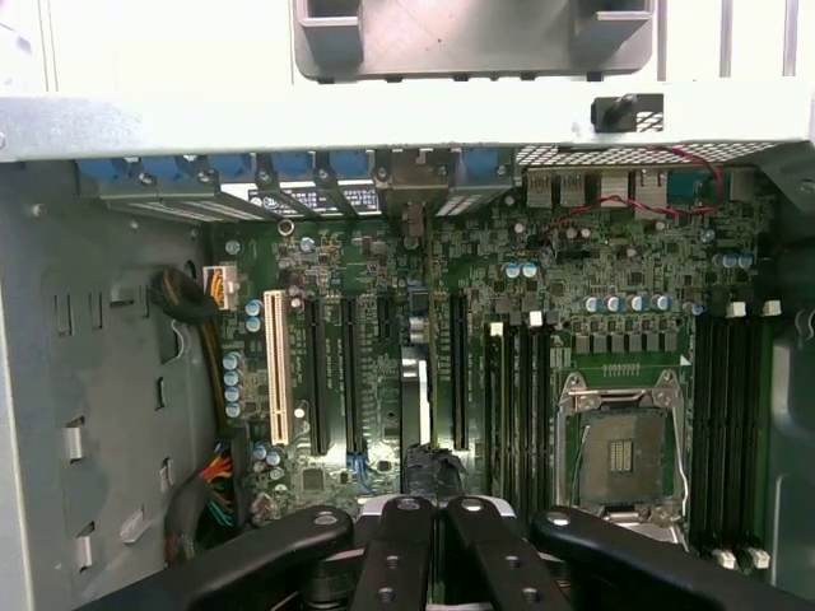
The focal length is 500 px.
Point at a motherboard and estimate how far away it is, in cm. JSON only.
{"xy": [518, 337], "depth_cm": 28.5}
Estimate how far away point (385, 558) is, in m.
0.09
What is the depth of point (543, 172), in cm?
25.3
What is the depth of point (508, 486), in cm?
29.4
